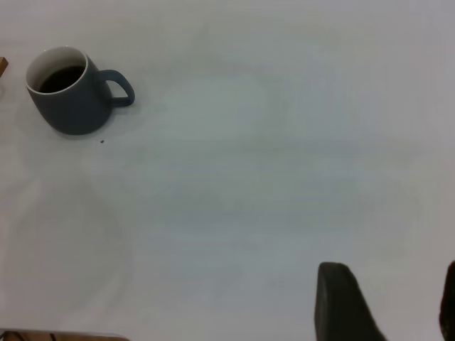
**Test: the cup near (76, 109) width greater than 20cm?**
no

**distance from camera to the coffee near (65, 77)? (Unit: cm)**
60

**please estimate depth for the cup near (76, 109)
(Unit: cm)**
55

